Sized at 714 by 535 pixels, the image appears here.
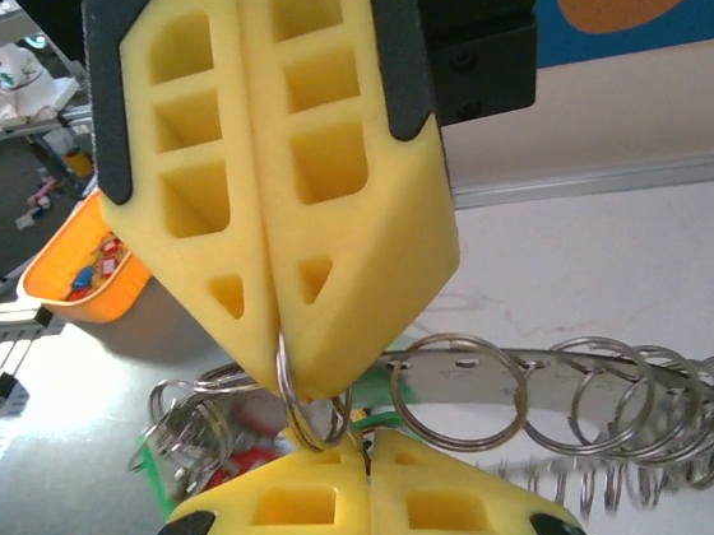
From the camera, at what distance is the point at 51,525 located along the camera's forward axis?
52.8 centimetres

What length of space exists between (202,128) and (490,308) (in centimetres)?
52.9

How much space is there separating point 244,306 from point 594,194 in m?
0.671

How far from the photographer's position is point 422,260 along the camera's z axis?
73mm

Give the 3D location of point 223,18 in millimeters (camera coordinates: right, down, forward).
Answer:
(-19, -36, 73)

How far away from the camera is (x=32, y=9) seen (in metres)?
0.097

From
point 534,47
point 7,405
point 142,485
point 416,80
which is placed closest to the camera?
point 416,80

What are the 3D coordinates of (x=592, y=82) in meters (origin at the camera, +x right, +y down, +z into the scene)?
(0.301, -0.237, 0.635)

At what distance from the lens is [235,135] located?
0.228 feet

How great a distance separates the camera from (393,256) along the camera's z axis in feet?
0.219

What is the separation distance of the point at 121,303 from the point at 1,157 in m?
3.019

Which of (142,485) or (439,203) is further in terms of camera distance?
(142,485)

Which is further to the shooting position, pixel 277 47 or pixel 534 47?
pixel 534 47

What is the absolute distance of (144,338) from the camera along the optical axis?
2.189ft

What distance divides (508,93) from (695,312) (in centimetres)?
50.6

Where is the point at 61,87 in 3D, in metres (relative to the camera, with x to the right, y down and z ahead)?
(-0.688, -0.420, 1.176)

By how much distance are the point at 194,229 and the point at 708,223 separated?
0.663 metres

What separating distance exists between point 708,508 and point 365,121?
488mm

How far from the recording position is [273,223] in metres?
0.067

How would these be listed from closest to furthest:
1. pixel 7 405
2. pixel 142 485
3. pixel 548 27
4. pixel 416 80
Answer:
pixel 416 80 < pixel 142 485 < pixel 548 27 < pixel 7 405

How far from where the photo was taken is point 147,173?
0.236ft

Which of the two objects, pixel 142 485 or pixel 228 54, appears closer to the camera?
pixel 228 54

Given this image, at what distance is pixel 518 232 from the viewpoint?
634mm
